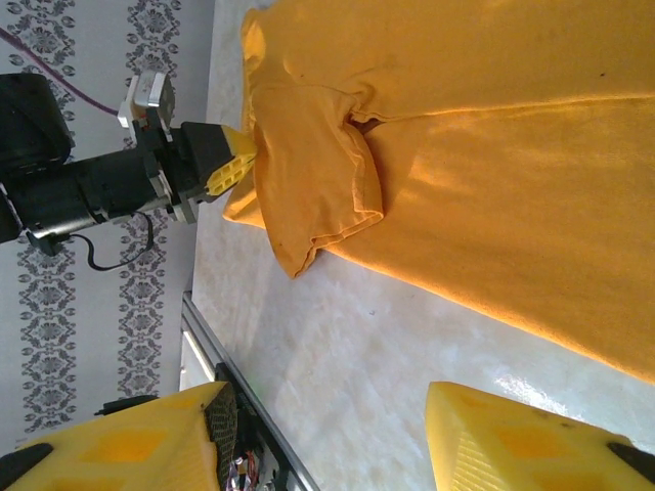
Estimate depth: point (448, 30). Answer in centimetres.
21.6
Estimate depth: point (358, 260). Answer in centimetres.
27.7
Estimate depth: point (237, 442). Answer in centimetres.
44.4
